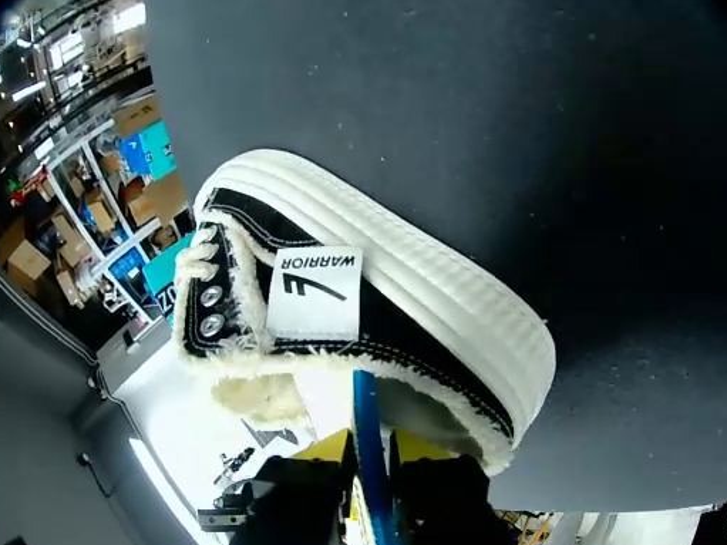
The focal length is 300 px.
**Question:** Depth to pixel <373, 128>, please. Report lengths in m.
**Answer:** 0.106 m

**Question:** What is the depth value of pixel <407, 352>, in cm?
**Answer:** 9.1 cm

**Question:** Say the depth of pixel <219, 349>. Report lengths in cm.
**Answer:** 9.5 cm

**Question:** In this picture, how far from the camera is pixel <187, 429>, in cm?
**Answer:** 260.3 cm

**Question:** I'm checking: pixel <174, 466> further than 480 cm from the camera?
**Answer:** nope

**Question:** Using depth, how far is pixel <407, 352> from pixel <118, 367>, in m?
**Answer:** 3.932 m

